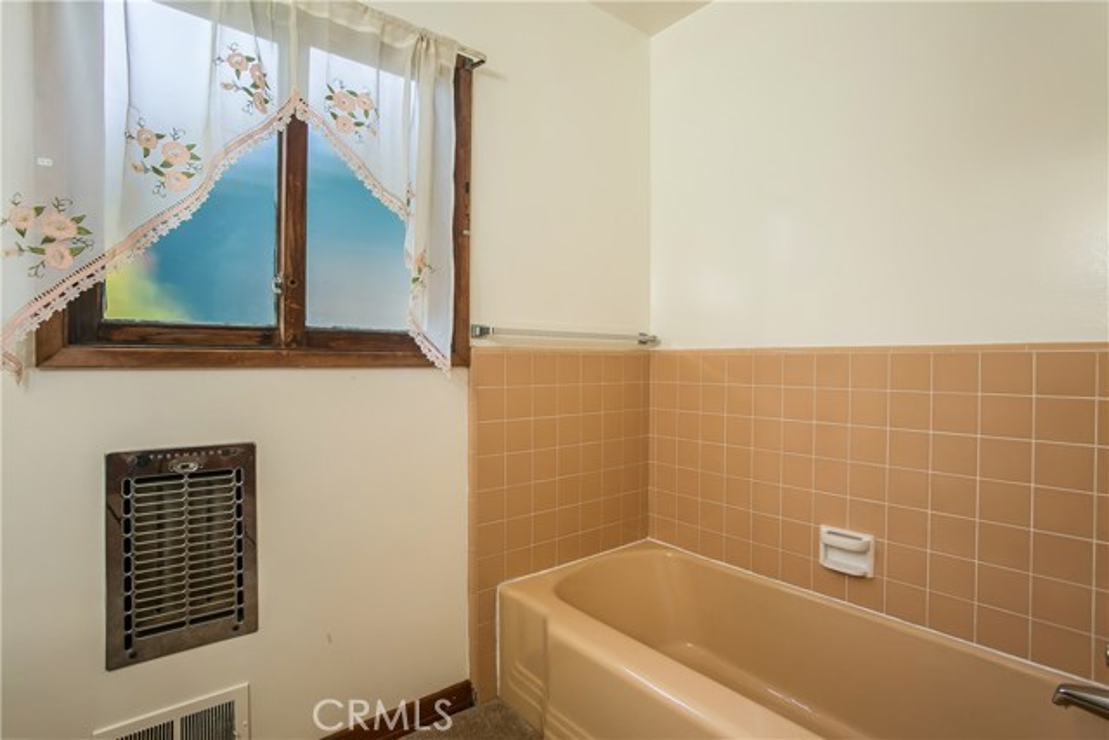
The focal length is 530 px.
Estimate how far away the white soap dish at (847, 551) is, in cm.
163.6
